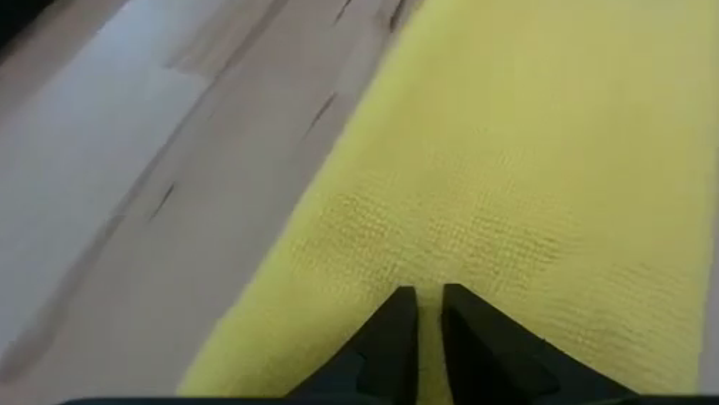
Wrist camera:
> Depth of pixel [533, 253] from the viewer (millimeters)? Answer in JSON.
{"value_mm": 117}
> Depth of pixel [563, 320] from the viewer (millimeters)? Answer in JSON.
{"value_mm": 107}
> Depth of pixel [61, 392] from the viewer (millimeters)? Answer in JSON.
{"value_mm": 115}
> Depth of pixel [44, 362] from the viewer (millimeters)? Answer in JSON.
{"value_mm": 120}
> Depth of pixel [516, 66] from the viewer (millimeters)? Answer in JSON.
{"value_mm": 153}
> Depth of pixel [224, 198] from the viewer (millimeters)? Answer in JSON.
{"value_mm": 143}
